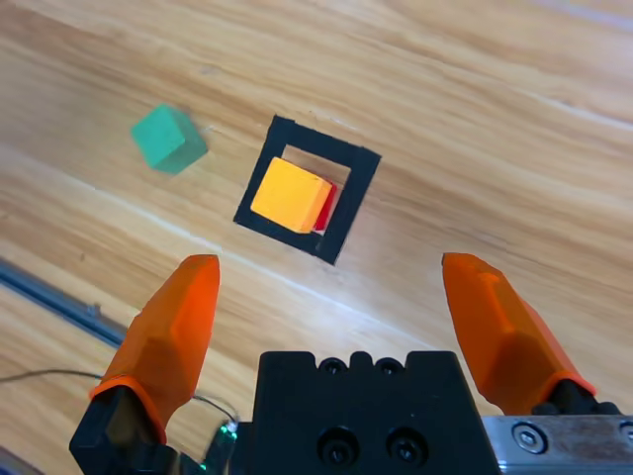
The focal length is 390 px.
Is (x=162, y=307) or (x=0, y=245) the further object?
(x=0, y=245)

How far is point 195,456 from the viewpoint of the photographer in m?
0.371

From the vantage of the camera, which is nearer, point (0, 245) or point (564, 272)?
point (564, 272)

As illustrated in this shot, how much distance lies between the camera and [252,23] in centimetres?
34.8

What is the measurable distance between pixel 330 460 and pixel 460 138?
0.991 ft

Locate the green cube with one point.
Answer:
(164, 138)

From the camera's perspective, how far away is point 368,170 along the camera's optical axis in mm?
331

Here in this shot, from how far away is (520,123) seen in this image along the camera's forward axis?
30.5cm

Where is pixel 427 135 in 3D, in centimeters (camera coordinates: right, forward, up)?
(9.2, 32.0, 9.2)

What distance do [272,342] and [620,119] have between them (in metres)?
0.334

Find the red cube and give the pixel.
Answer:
(326, 210)

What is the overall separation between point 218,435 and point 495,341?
324 mm

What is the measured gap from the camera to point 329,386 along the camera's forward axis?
76mm

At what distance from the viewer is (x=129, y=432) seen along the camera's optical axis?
3.13 inches

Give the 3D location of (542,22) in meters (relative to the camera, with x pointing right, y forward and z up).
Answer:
(0.177, 0.300, 0.175)

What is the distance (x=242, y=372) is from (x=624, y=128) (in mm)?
373

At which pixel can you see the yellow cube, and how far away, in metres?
(290, 195), 0.263 metres

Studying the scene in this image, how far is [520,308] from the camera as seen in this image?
4.15 inches

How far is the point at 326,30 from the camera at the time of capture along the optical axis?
13.16 inches

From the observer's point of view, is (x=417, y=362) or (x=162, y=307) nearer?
(x=417, y=362)
